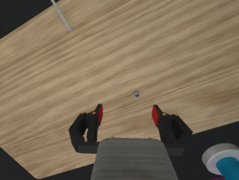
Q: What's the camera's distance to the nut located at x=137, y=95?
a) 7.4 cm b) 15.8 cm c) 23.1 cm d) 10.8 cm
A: c
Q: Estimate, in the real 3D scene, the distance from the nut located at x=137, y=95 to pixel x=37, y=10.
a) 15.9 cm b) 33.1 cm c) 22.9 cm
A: c
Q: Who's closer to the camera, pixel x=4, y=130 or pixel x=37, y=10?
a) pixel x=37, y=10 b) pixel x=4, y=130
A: a
